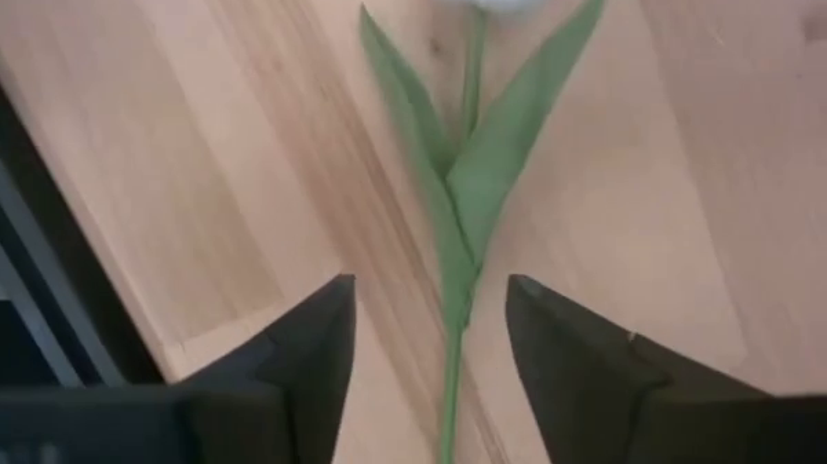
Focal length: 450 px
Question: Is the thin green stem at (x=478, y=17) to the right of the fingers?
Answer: yes

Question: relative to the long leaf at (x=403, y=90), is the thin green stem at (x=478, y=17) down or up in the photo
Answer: up

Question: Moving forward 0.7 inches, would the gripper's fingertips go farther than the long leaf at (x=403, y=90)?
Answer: no

